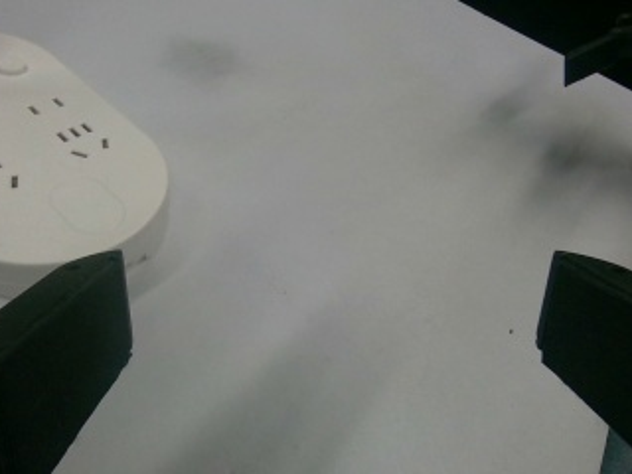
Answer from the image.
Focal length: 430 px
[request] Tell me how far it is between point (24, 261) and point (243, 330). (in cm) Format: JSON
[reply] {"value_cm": 9.6}
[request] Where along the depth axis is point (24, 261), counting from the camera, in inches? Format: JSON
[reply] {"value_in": 6.2}
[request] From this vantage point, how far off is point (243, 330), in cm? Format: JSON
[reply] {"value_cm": 20.2}
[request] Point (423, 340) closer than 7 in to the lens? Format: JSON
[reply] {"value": false}
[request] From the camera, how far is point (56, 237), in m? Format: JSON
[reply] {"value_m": 0.168}
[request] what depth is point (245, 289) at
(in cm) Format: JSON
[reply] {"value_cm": 21.6}
